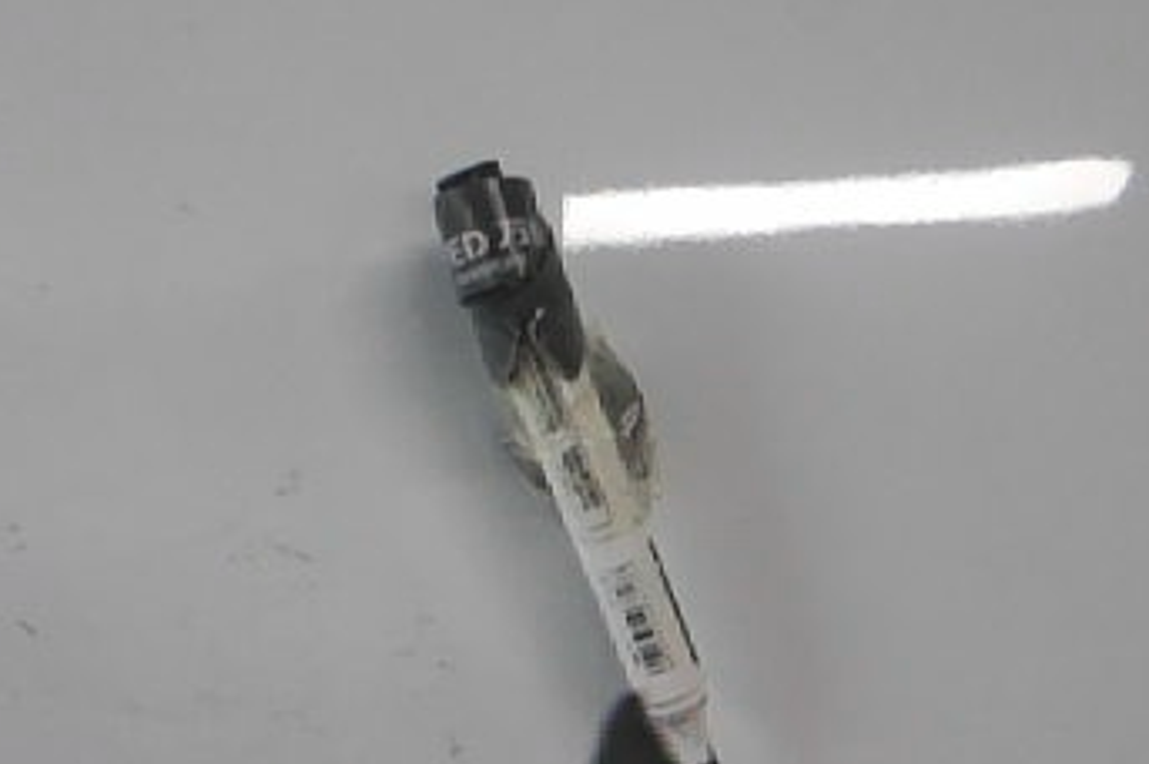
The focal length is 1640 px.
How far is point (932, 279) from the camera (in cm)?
33.2
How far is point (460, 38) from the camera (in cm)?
32.2
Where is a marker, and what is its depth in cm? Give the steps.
Location: (574, 410)
Opposite edges: (453, 174), (706, 681)
Size in the image = sqrt((706 - 453)^2 + (681 - 174)^2) = 567 px
Physical size: about 11.0 cm
Depth = focal length * physical size / size in the image = 1640 * 11.0 / 567 = 31.8 cm
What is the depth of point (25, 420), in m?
0.334
